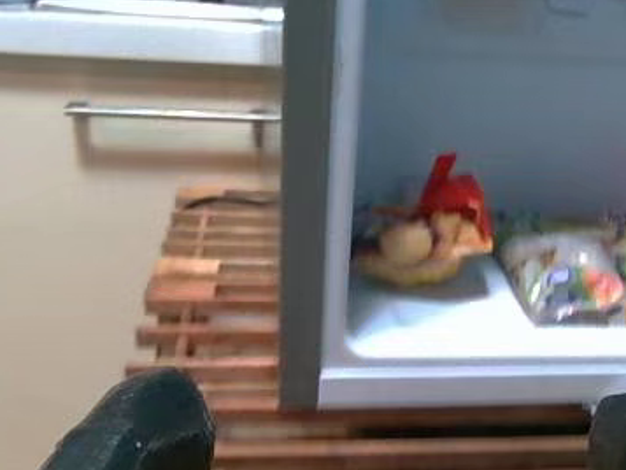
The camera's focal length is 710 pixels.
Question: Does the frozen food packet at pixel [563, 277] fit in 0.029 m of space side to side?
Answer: no

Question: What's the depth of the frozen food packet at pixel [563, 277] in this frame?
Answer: roughly 0.444 m

